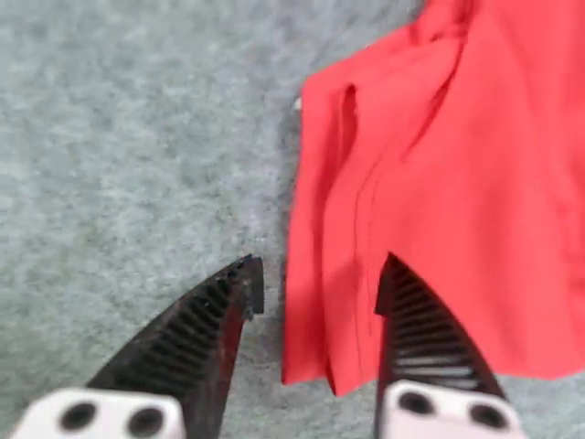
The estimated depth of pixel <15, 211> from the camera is twelve centimetres.
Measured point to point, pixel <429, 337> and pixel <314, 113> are seven centimetres apart.
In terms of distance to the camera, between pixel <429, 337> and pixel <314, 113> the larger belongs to pixel <314, 113>.
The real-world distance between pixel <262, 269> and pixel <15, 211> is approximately seven centimetres.
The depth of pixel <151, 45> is eleven centimetres.
